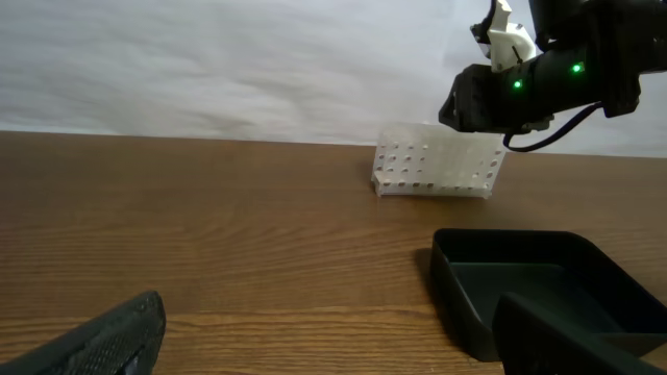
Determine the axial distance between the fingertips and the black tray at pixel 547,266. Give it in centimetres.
In the gripper's forward direction, the gap from the tips to the black tray at pixel 547,266 measures 25.2 cm.
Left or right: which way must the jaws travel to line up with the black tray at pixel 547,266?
The lateral correction needed for the black tray at pixel 547,266 is to the right.
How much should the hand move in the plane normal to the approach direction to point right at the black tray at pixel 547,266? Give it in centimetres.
Aligning the claw with the black tray at pixel 547,266 in gripper coordinates takes 24.0 cm right and 18.0 cm down.
